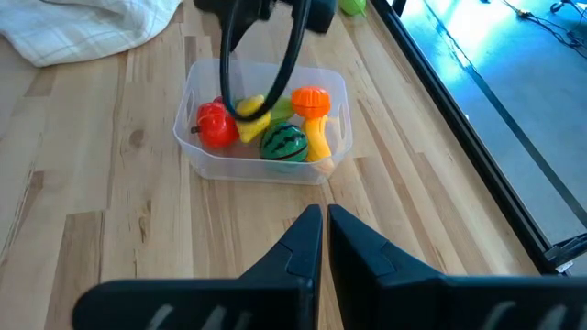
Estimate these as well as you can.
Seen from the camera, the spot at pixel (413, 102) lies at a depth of 20.5 inches.
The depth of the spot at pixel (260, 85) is 16.7 inches.
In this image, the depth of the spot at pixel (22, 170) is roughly 13.8 inches.
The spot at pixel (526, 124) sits 85.3 inches from the camera.
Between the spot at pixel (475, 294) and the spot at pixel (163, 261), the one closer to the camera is the spot at pixel (475, 294).
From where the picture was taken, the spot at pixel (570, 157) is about 79.7 inches away.
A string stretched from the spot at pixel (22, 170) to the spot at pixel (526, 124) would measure 106.6 inches.
